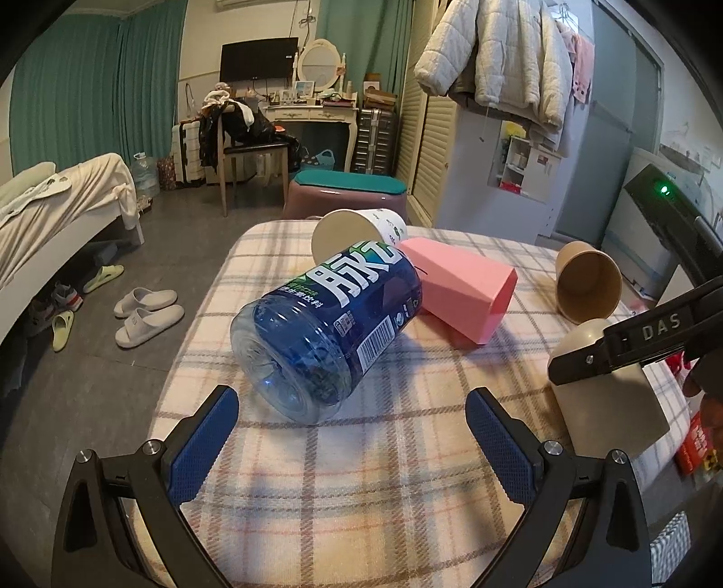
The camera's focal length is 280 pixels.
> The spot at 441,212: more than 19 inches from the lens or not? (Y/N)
Y
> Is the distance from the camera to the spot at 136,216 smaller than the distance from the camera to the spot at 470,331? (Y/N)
N
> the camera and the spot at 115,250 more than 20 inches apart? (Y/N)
Y
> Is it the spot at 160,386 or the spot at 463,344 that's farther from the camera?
the spot at 160,386
